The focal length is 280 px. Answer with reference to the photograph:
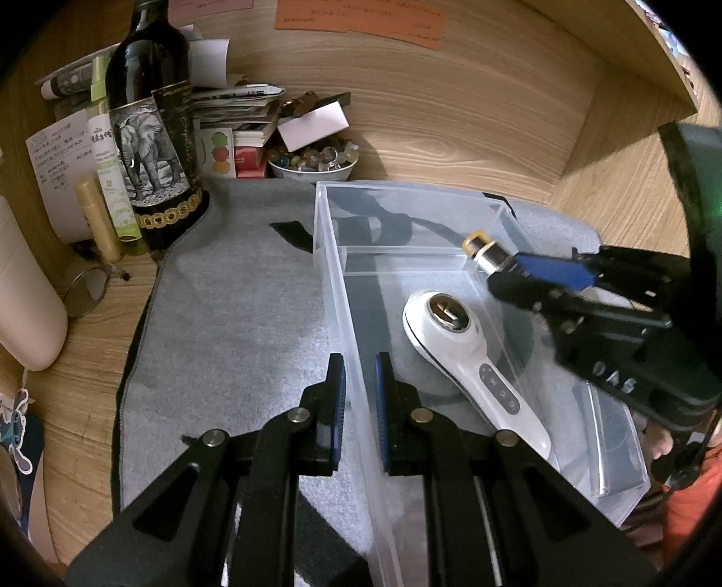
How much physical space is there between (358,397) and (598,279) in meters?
0.151

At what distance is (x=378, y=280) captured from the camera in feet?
0.764

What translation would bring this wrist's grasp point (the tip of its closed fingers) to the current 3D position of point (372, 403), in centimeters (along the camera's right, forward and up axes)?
(0.7, 3.2, -3.4)

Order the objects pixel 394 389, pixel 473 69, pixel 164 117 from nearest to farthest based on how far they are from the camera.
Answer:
pixel 394 389 < pixel 164 117 < pixel 473 69

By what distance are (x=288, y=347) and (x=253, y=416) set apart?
2.10 inches

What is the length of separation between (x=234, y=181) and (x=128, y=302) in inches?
6.28

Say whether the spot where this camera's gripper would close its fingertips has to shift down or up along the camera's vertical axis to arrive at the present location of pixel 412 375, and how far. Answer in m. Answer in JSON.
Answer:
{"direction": "down", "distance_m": 0.022}

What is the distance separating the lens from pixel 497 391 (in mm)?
153

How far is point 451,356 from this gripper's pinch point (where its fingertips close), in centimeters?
6.2

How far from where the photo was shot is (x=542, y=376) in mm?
192

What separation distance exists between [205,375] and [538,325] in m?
0.285

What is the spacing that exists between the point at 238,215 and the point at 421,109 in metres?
0.281

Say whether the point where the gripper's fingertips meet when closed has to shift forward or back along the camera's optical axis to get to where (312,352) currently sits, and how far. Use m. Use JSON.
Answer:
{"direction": "forward", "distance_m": 0.051}

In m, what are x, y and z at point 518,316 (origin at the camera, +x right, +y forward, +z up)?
(0.149, 0.232, -0.023)

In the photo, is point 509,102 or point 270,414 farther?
point 509,102

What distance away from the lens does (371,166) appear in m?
0.378

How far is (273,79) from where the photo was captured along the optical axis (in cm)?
25.9

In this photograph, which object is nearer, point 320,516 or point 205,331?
point 320,516

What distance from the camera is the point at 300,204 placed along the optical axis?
0.879ft

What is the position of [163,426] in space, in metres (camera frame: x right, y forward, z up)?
(-0.124, 0.126, -0.084)

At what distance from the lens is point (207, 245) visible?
218mm

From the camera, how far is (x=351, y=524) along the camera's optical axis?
11.2cm

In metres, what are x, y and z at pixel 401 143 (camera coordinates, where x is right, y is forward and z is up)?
(0.058, 0.358, 0.215)

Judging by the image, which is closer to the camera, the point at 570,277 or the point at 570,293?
the point at 570,293

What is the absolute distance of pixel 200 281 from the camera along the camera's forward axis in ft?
0.659

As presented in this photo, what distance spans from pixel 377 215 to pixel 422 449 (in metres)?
0.169

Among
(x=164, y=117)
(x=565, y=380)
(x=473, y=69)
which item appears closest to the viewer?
(x=164, y=117)
